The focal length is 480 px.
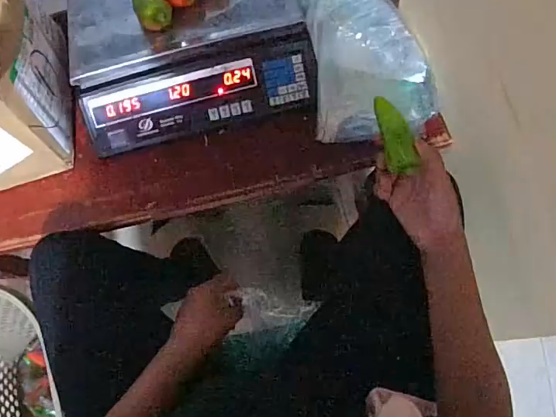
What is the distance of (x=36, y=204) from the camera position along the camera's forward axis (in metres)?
0.639

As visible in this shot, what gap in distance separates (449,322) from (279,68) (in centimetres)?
40.5

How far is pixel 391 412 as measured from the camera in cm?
39.2

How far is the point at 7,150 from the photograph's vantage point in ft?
1.853

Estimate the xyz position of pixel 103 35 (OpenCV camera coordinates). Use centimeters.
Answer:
(-25.1, -25.4, 63.2)

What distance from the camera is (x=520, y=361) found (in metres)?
0.981

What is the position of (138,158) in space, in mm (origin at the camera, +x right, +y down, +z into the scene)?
(-203, -72, 674)

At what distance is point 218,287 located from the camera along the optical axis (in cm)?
58.3

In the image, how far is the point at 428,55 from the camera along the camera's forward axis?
0.683m

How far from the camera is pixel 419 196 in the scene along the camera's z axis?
0.518 meters

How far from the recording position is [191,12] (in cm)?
64.6

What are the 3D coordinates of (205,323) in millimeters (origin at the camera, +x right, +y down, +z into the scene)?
(-80, 132, 533)

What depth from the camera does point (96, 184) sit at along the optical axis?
2.173 ft
